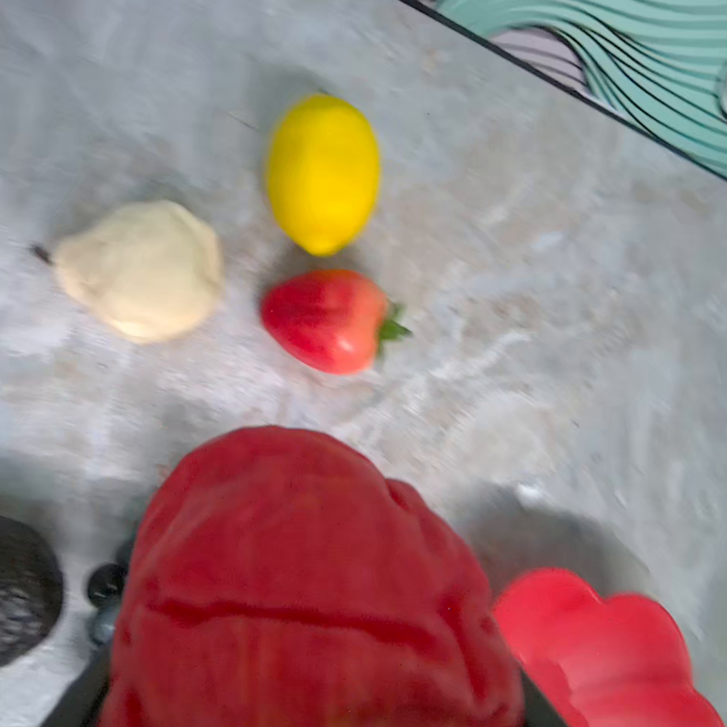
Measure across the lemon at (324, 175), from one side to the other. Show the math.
Actual size ≈ 6.8 cm
Opposite edges: (266, 161), (378, 189)
Apparent size = sqrt((378 - 266)^2 + (189 - 161)^2) = 115 px
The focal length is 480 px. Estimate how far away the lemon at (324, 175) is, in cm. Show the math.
Depth = focal length * actual size / apparent size = 480 * 6.8 / 115 = 28.4 cm
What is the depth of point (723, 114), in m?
0.404
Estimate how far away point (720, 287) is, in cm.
41.7
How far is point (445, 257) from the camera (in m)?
0.342
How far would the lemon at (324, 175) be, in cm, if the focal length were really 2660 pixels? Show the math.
Depth = focal length * actual size / apparent size = 2660 * 6.8 / 115 = 157.3 cm
